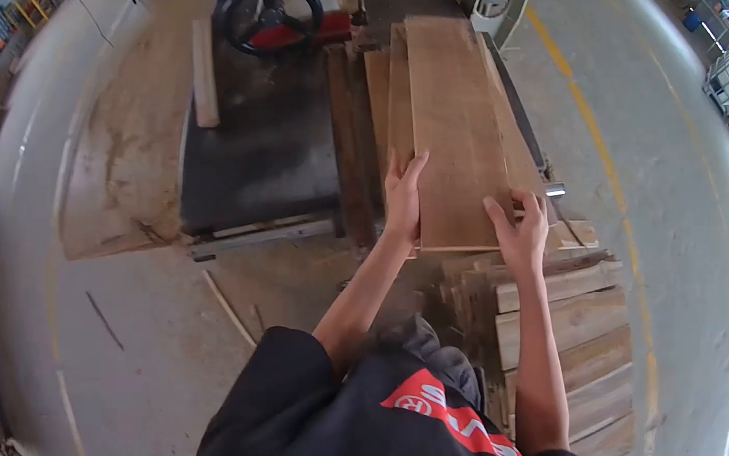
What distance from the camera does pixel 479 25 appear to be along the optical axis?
816mm

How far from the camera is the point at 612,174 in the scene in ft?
4.95

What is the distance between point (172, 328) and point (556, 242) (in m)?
2.00

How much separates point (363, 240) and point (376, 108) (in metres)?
0.30

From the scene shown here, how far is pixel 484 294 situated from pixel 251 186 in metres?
0.73

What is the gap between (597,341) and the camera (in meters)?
0.78

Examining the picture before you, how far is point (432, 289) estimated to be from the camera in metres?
1.39

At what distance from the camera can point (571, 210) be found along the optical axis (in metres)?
1.45

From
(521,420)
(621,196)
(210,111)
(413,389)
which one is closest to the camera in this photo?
(413,389)

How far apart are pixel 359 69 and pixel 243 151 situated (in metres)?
0.35

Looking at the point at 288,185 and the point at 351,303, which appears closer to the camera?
the point at 351,303

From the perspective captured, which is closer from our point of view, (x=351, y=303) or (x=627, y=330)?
(x=351, y=303)

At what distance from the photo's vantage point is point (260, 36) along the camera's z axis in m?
0.78

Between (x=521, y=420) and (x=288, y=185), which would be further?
(x=288, y=185)

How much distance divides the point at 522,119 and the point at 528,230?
430mm

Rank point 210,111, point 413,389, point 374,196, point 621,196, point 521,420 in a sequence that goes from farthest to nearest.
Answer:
1. point 621,196
2. point 210,111
3. point 374,196
4. point 521,420
5. point 413,389

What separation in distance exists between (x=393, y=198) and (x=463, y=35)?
0.41 m

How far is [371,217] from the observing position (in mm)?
633

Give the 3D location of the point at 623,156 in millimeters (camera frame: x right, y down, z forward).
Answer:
(1674, -489, 1524)

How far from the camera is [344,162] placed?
2.105ft

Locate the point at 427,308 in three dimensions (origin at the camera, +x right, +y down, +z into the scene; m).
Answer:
(0.277, 0.358, 1.358)

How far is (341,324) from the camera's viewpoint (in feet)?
1.36

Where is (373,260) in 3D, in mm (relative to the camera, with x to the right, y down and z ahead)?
(12, 44, 432)
